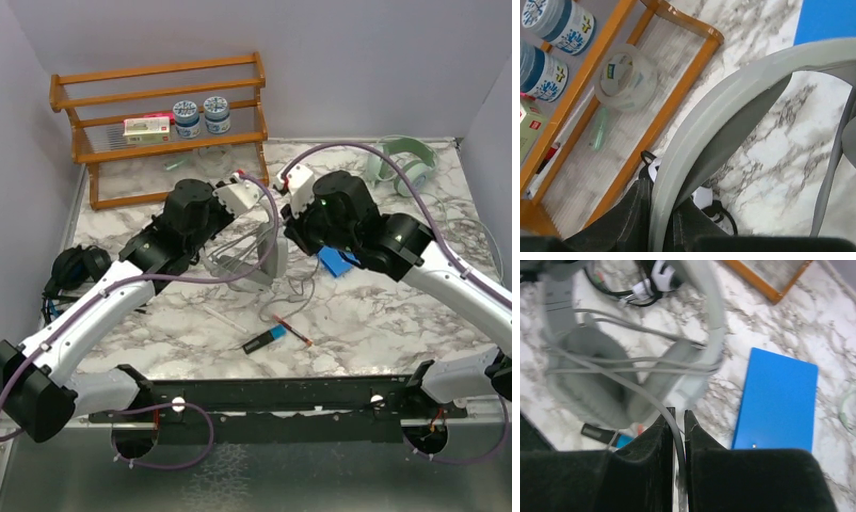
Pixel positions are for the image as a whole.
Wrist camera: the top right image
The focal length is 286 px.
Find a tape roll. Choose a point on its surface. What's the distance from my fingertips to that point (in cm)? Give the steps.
Where the fingertips would meet: at (661, 187), depth ≈ 14.9 cm
Tape roll: at (627, 77), depth ≈ 48.9 cm
Forward = object depth - fingertip depth = 48.9 - 14.9 = 34.0 cm
Right of the fingertips ≈ -7.4 cm
Down from the fingertips ≈ -14.5 cm
Distance = √(forward² + right² + down²) = √(34.0² + (-7.4)² + (-14.5)²) = 37.7 cm
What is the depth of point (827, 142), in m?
0.34
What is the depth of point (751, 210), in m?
0.38
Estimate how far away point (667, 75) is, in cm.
50.4
